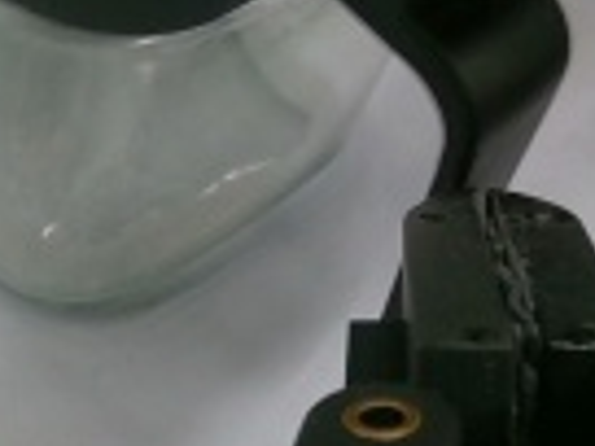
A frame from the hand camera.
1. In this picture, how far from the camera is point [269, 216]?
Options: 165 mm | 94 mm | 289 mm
165 mm
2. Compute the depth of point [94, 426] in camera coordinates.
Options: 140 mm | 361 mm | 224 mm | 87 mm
140 mm
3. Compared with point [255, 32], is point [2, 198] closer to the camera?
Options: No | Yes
Yes
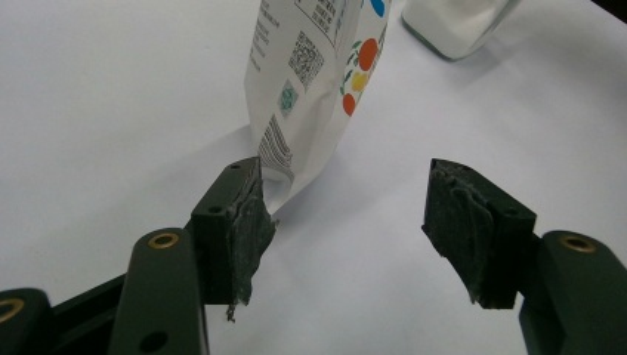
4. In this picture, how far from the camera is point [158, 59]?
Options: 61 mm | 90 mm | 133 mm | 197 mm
197 mm
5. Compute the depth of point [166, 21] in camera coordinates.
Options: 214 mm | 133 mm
214 mm
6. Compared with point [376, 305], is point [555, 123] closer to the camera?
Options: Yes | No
No
